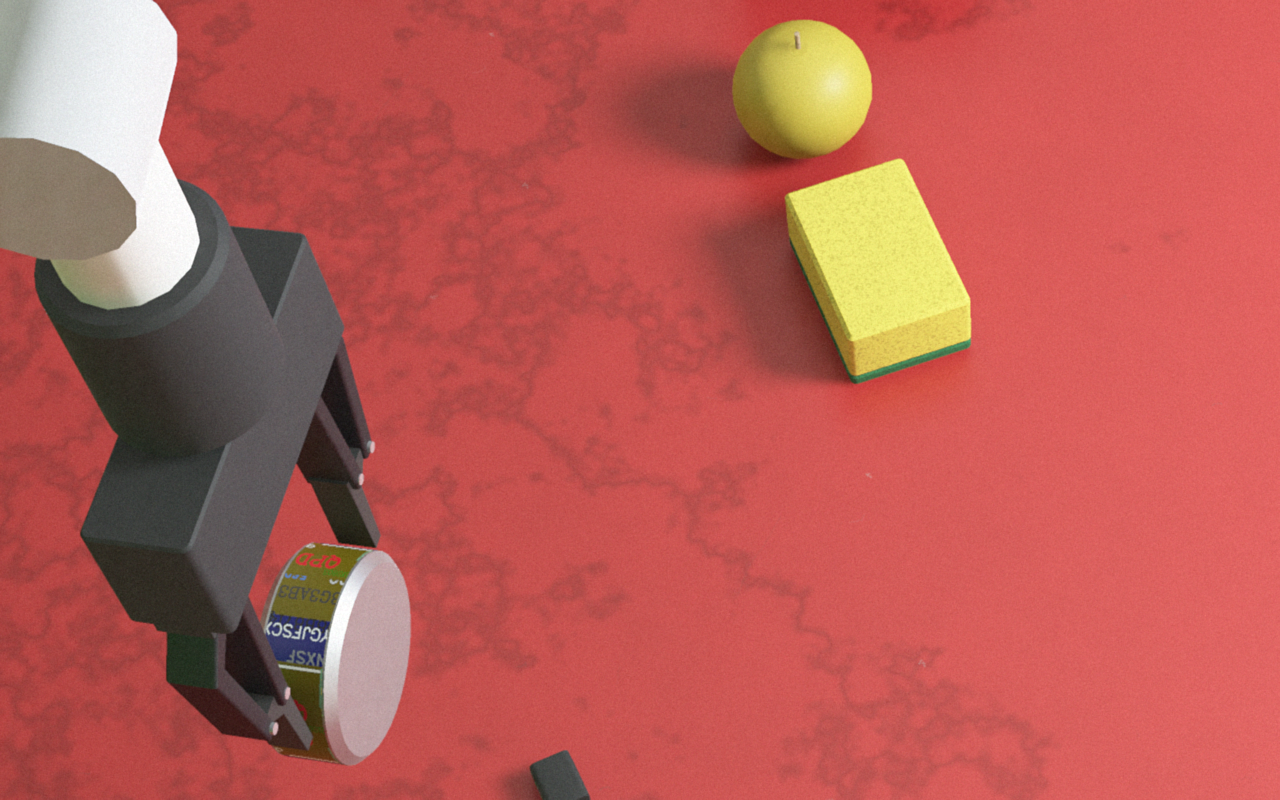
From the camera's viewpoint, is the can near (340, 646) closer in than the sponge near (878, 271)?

yes

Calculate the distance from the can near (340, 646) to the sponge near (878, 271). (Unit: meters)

0.37

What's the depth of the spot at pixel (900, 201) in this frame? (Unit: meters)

1.47

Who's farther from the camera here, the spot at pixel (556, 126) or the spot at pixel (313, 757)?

spot at pixel (556, 126)

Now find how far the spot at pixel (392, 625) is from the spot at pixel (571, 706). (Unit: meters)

0.15

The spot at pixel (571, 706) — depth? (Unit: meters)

1.38

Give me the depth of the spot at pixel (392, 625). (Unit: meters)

1.25

